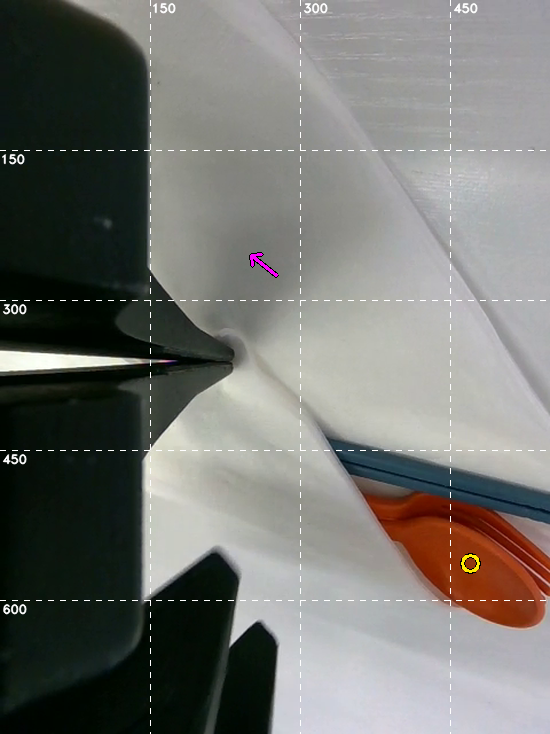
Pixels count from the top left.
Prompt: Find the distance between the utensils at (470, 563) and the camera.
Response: Around 148 mm.

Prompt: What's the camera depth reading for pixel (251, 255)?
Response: About 133 mm from the camera.

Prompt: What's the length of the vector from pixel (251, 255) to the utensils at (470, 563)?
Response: I get 123 mm.

